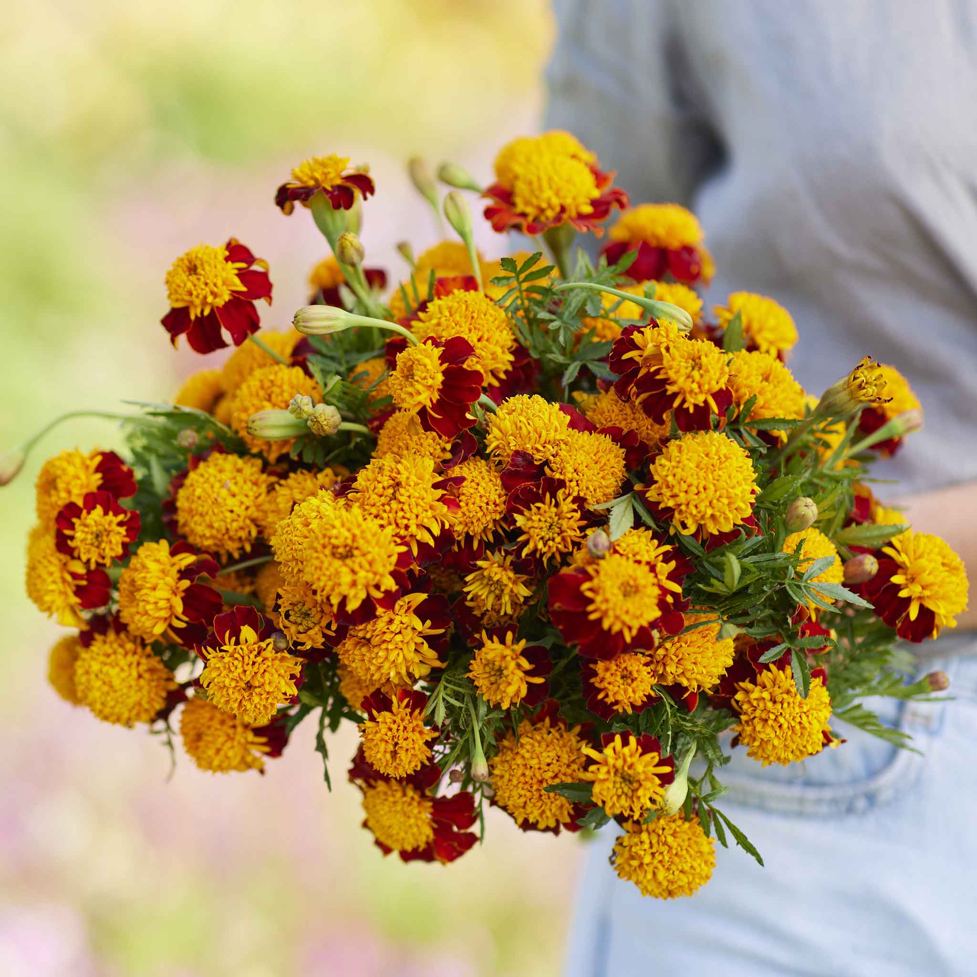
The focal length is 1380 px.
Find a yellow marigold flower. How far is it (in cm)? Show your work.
Position in the image: (703, 483)
Opposite edges: (655, 461), (752, 504)
Apparent span = √((752 − 655)² + (504 − 461)²) = 106 px
Real span ≈ 3.7 cm
Depth = focal length × real span / apparent span = 1380 × 3.7 / 106 = 48.2 cm
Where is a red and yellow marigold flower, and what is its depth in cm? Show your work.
Position in the image: (550, 187)
Opposite edges: (486, 188), (623, 191)
Apparent span = √((623 − 486)² + (191 − 188)²) = 137 px
Real span ≈ 5.8 cm
Depth = focal length × real span / apparent span = 1380 × 5.8 / 137 = 58.4 cm
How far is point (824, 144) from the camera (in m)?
0.73
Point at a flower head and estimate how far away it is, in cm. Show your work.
Position in the image: (215, 295)
Opposite edges: (175, 345), (250, 252)
Apparent span = √((250 − 175)² + (345 − 252)²) = 119 px
Real span ≈ 4.7 cm
Depth = focal length × real span / apparent span = 1380 × 4.7 / 119 = 54.5 cm
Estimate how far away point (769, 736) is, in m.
0.51
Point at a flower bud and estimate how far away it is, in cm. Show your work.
Position in the image: (275, 425)
Opposite edges: (247, 424), (307, 428)
Apparent span = √((307 − 247)² + (428 − 424)²) = 60 px
Real span ≈ 2.3 cm
Depth = focal length × real span / apparent span = 1380 × 2.3 / 60 = 52.9 cm
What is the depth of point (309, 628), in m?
0.51
